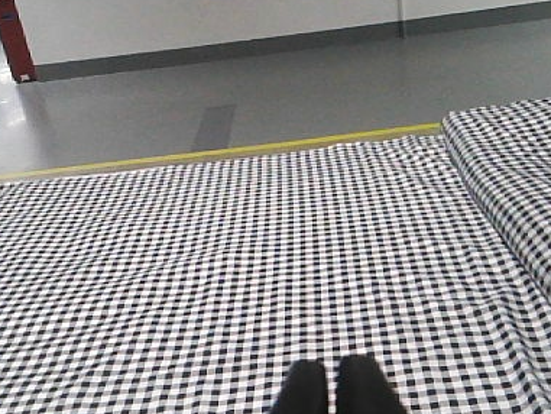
In the depth comparison of the point at <318, 199> and the point at <259, 374>, the closer one is the point at <259, 374>.
The distance from the camera to the point at <67, 282> comes out to 3.8 ft.
The point at <259, 374> lies at a distance from the point at <451, 154> of about 2.3 ft.
As the crow flies, the point at <227, 187> to the point at <386, 148> is 1.1 ft.
The point at <386, 148> has a depth from the camera of 4.9 ft.
The camera is separated from the point at <451, 154> by 4.5 ft.
The depth of the point at <227, 187> is 4.7 ft.
